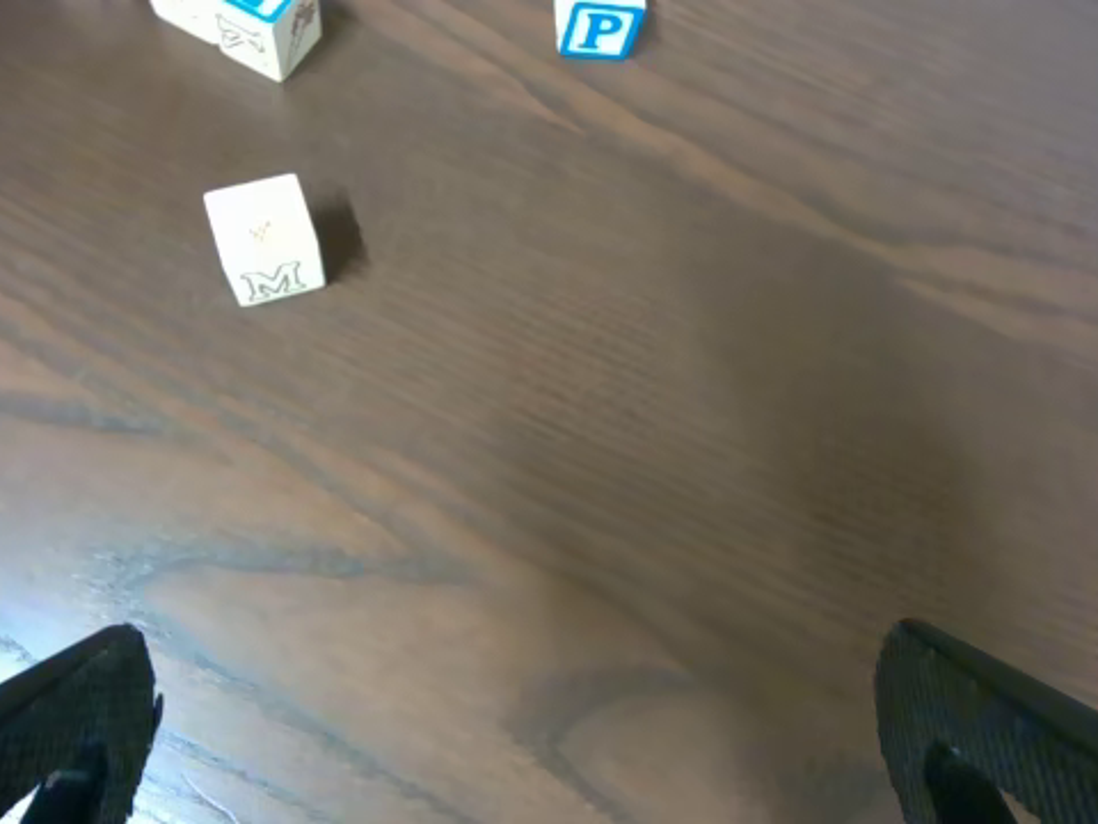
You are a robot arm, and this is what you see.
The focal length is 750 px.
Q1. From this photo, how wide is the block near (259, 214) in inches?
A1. 1.2 in

